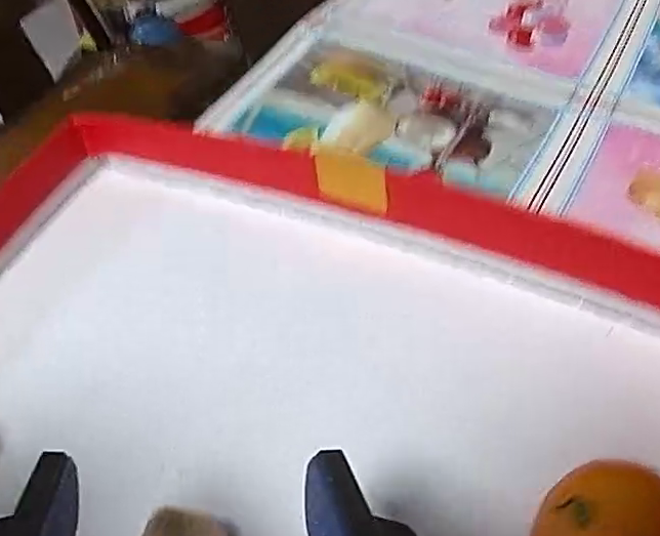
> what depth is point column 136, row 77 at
Looks like 97 centimeters.
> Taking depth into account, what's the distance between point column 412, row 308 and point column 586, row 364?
About 5 centimeters apart.
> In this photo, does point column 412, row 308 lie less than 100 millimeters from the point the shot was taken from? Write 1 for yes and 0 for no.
0
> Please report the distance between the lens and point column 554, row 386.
It's about 16 centimeters away.
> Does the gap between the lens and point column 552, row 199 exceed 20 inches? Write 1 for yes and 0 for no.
0
